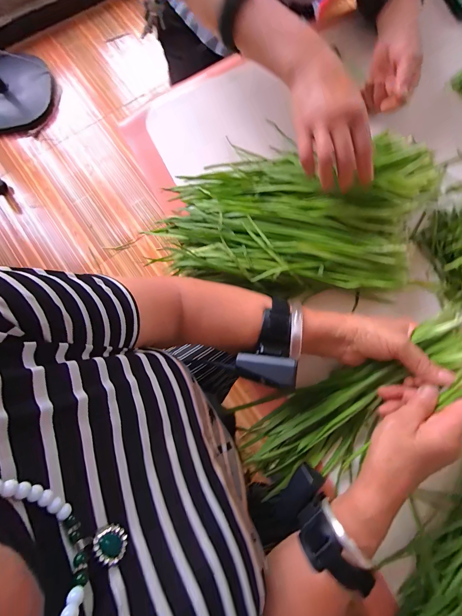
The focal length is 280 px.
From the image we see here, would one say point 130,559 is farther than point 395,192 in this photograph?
No

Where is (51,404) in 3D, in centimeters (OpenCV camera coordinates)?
(-11.3, 6.1, 18.1)

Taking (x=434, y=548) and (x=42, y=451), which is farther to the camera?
(x=434, y=548)

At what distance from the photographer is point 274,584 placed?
0.950ft

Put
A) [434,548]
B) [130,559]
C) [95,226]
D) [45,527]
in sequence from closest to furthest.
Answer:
[45,527]
[130,559]
[434,548]
[95,226]

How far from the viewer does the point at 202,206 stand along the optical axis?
0.393 m

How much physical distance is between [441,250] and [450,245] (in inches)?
0.51

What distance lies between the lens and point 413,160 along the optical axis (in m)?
0.353

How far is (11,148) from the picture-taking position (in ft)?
3.926

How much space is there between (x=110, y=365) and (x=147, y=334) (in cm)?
9.3

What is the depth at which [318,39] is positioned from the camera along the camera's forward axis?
0.286 metres

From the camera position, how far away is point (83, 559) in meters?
0.166

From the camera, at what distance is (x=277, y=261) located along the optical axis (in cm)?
34.6

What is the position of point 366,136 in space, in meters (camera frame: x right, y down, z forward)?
(0.147, -0.186, 0.298)

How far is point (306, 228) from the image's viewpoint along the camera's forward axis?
352 mm

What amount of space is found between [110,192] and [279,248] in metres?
1.076

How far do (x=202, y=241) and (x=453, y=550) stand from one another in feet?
1.499

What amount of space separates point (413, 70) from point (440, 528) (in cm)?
58.9

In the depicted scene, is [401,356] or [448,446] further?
[401,356]

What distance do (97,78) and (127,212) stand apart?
2.709ft

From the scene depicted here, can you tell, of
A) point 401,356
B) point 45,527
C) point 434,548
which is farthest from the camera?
point 434,548

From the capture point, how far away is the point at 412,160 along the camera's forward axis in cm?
35.4

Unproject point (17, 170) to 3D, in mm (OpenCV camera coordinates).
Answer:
(-893, -580, 1181)
